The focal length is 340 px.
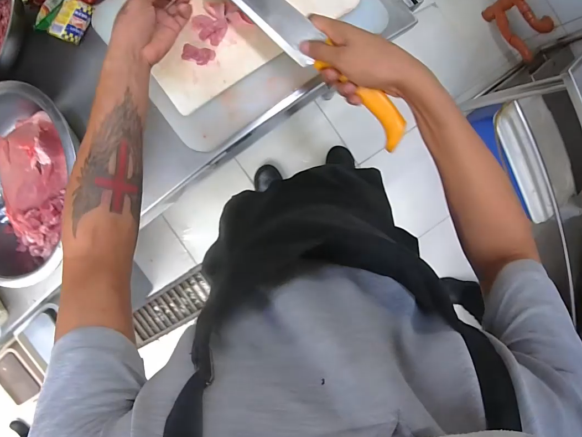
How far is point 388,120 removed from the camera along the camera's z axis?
1.212 ft

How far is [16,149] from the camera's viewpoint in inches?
16.18

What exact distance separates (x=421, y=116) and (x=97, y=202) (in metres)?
0.351

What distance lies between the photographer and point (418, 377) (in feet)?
0.624

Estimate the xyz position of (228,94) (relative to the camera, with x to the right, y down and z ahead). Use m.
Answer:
(-0.086, -0.187, 0.481)

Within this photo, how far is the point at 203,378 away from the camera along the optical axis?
0.202 metres

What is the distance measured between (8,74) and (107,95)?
40.9 centimetres

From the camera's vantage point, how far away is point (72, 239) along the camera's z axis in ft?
0.962

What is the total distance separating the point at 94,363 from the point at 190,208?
1262mm

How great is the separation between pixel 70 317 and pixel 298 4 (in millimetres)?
512

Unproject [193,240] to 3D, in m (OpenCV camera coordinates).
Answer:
(-0.438, 0.097, 1.478)

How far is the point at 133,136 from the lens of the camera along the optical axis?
13.21 inches

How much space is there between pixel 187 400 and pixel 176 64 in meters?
0.459

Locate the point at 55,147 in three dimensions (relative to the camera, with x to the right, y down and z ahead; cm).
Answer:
(-36.5, -12.3, 43.5)

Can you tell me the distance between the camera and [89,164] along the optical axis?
305 mm

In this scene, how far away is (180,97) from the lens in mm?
472

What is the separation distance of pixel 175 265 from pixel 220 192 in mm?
411

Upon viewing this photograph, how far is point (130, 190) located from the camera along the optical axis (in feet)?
1.104
